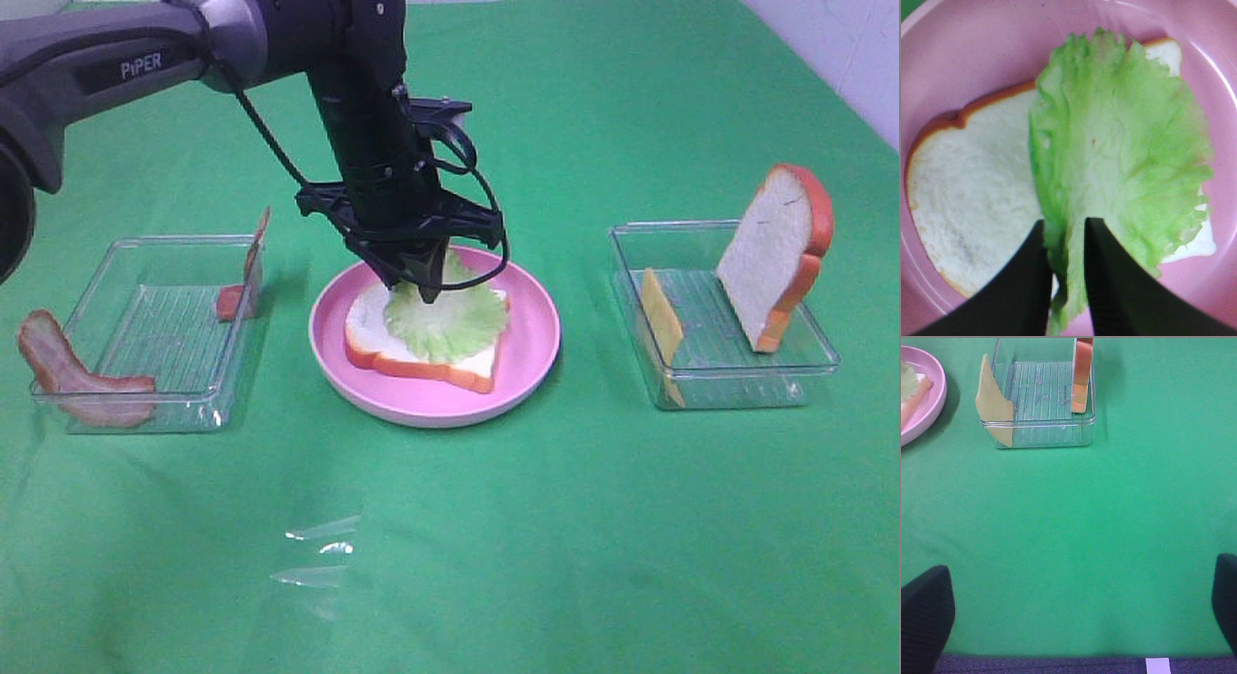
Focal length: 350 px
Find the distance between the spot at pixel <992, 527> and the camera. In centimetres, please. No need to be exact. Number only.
38
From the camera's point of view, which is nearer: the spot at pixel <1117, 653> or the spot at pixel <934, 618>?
spot at pixel <934, 618>
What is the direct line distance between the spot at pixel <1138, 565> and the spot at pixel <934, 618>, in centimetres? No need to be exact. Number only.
26
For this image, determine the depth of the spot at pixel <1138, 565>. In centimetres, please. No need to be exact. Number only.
35
